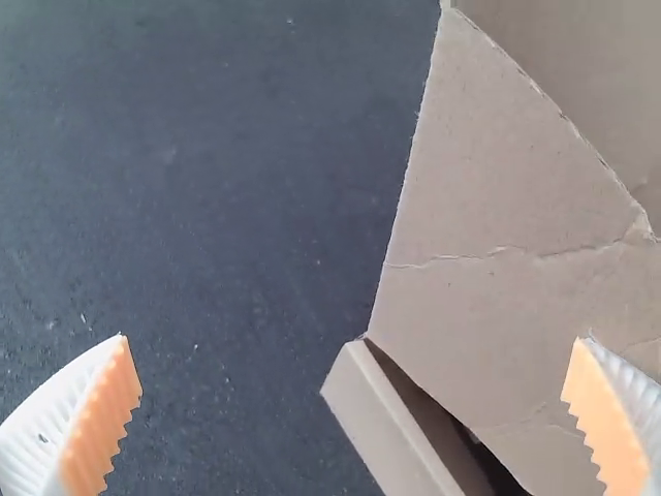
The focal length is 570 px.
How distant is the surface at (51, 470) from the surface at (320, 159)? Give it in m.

About 0.262 m.

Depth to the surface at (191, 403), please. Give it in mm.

About 248 mm.

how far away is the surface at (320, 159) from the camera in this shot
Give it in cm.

About 32.0 cm.

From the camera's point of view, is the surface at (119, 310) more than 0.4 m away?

No.

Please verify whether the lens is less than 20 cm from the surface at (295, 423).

No.

